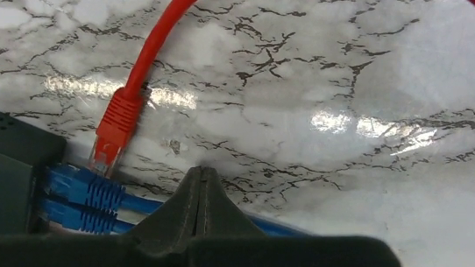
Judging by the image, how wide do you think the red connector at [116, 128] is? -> Approximately 0.013 meters
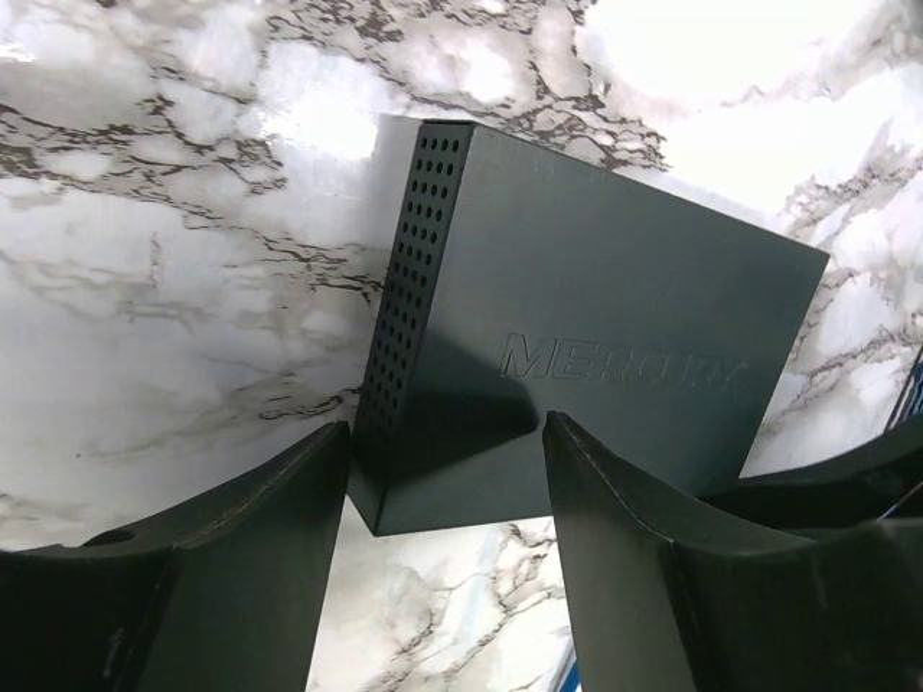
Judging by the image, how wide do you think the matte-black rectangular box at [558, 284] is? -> Approximately 0.098 meters
